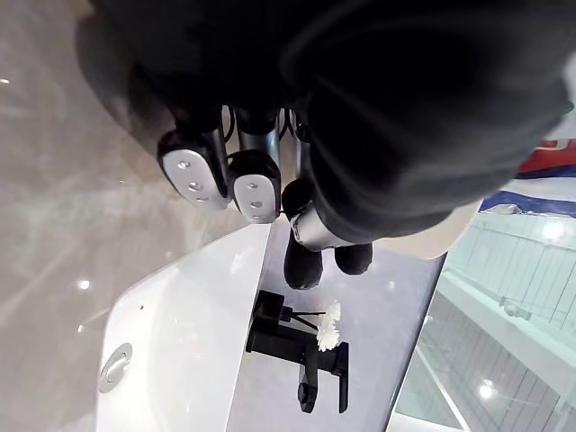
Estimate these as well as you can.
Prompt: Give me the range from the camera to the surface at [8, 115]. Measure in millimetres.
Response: Roughly 57 mm from the viewpoint.

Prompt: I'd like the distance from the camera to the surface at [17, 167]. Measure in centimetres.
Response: Estimated at 6.3 cm.

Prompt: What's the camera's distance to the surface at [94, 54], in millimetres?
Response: It's roughly 69 mm from the lens.

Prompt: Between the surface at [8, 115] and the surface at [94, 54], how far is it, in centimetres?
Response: Approximately 2.6 cm.

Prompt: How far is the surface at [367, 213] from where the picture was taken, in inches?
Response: Depth: 2.7 in.

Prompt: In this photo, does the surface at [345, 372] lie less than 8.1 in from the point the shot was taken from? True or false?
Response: False.

